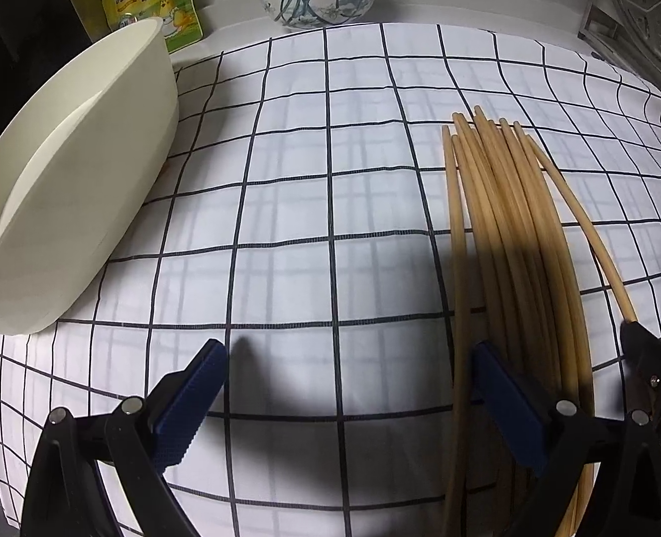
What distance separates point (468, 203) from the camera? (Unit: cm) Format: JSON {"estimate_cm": 13.9}
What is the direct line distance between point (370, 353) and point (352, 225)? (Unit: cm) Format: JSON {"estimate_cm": 5.9}
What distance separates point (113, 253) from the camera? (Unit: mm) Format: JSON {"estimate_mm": 155}
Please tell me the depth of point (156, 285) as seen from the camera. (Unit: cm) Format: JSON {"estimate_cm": 14.2}
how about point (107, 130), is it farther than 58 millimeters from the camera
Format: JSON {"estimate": true}
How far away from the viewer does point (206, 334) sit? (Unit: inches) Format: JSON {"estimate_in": 5.1}
